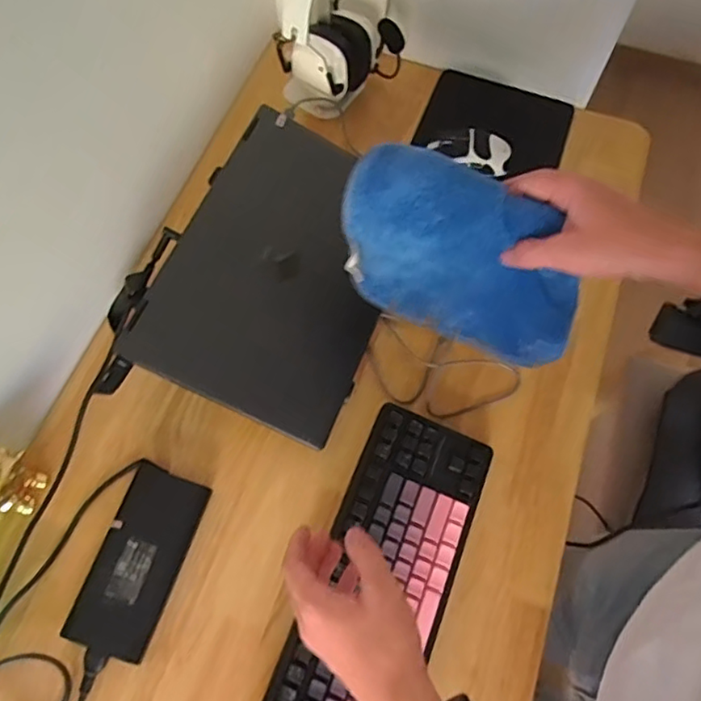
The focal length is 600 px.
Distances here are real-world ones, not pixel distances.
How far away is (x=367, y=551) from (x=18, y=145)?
2.740ft

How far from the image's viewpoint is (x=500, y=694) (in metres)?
0.58

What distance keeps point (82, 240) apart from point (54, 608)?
23.75 inches

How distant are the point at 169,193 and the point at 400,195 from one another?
2.068 feet

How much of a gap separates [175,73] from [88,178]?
0.719 ft

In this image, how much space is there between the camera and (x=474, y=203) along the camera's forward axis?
0.47 metres

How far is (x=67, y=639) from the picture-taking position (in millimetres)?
588

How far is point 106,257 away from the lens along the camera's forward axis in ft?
3.31

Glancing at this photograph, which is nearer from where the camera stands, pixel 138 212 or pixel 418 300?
pixel 418 300

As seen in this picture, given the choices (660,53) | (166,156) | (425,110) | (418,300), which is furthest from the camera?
(660,53)

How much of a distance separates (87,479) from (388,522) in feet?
1.11

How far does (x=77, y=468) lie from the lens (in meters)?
0.67

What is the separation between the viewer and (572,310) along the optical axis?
1.722ft

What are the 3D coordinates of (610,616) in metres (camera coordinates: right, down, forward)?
(0.231, 0.236, 0.529)

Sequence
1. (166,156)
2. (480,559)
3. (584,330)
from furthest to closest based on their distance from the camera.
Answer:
(166,156), (584,330), (480,559)

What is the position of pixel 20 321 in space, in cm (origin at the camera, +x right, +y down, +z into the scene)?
(-54.7, -4.9, 98.8)

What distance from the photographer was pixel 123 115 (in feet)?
3.00

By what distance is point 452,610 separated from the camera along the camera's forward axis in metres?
0.62

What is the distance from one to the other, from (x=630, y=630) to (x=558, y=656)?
0.846 feet

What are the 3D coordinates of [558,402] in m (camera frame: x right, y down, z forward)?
(0.246, 0.062, 0.705)

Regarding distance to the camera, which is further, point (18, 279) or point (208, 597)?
point (18, 279)

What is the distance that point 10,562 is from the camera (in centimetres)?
63.7

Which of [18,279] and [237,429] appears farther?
[18,279]
